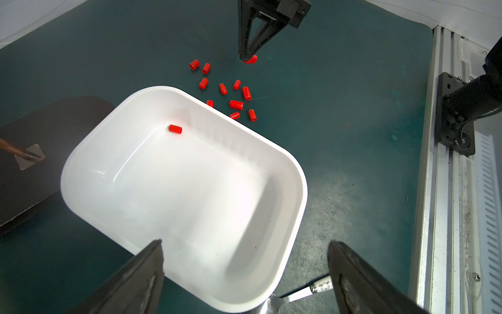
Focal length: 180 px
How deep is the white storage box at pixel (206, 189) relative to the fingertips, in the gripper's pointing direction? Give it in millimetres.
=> Around 136 mm
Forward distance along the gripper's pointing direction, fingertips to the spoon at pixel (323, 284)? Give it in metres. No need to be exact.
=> Around 0.06 m
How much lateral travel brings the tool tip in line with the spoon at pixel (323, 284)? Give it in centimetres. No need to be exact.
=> Right by 9 cm
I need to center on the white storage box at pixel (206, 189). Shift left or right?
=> Left
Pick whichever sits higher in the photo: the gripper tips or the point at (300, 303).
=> The gripper tips
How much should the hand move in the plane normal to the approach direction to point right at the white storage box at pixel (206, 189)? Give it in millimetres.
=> Left by 59 mm; down by 66 mm
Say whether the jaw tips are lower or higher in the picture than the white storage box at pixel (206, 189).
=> Lower
